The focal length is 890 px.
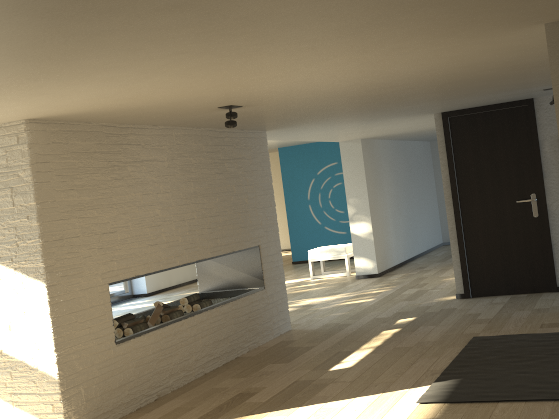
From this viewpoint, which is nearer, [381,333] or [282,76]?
[282,76]

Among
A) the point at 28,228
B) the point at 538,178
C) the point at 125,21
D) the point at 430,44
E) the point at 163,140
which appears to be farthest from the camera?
the point at 538,178

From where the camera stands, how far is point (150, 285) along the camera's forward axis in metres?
14.0

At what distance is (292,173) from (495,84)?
966cm

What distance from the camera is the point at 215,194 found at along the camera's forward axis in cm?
744

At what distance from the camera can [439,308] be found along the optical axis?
8.86m

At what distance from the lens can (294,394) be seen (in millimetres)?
5854

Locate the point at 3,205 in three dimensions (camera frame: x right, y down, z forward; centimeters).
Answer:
(-166, -2, 528)

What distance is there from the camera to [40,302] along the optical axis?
522 centimetres

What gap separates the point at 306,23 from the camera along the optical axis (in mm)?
3402

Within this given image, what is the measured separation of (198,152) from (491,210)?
11.4 feet

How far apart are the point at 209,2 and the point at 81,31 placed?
1.59 feet

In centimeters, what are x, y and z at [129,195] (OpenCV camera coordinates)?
(-105, -10, 617)

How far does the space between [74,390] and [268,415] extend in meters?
1.19

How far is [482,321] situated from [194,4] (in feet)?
18.4

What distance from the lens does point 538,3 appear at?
365 centimetres

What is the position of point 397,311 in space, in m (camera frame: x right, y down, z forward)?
(1.19, 1.03, 9.00)

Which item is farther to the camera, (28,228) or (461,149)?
(461,149)

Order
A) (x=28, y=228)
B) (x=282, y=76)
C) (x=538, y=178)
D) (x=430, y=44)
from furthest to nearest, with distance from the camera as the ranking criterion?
(x=538, y=178)
(x=28, y=228)
(x=282, y=76)
(x=430, y=44)

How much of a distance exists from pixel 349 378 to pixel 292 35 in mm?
3173

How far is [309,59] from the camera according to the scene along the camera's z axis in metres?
4.34

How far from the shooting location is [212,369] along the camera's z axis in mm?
7026

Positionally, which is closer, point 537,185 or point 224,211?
point 224,211
